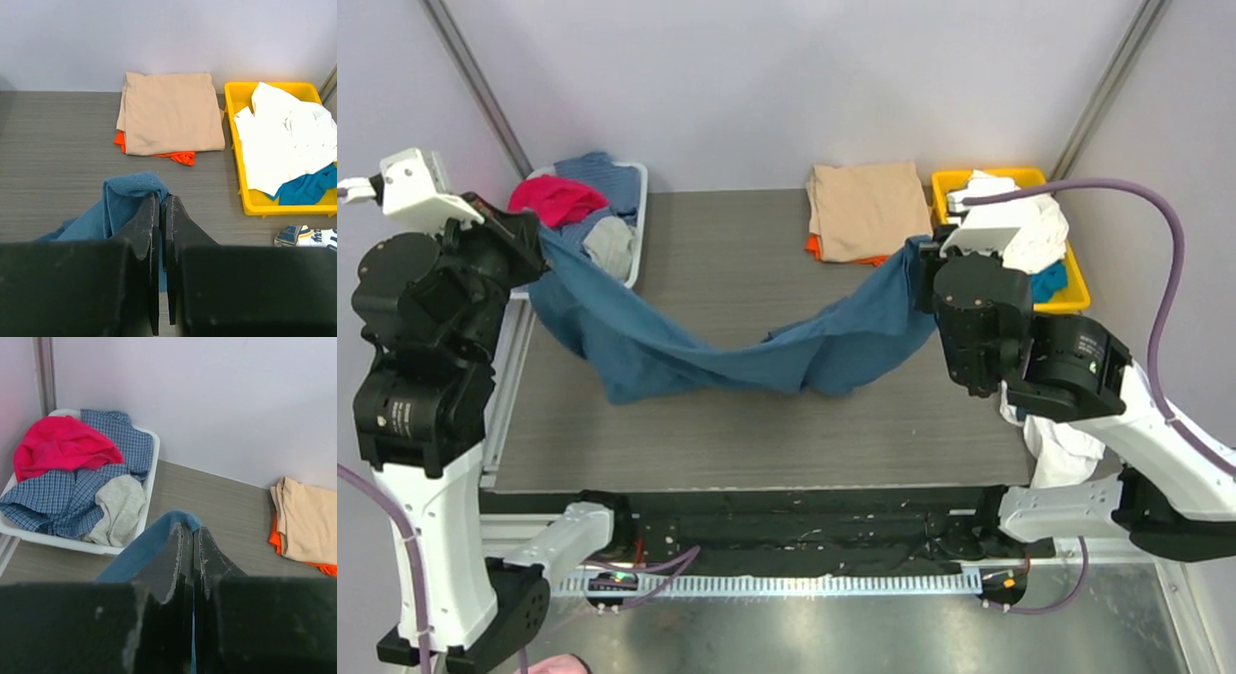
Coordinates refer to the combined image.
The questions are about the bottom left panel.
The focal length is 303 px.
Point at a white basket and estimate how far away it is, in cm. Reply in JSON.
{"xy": [68, 541], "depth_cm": 53.1}
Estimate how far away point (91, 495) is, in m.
0.577
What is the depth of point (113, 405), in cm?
73.6
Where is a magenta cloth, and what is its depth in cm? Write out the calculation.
Position in the image: (61, 446)
Edge pixels: (15, 452), (107, 437)
Size in pixels = sqrt((107 - 15)**2 + (452 - 437)**2) = 93 px
Physical size ~ 17.6 cm
Depth = focal length * physical size / size in pixels = 303 * 17.6 / 93 = 57.3 cm
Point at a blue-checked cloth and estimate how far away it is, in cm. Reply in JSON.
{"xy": [53, 505], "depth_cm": 54.4}
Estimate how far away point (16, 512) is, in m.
0.526
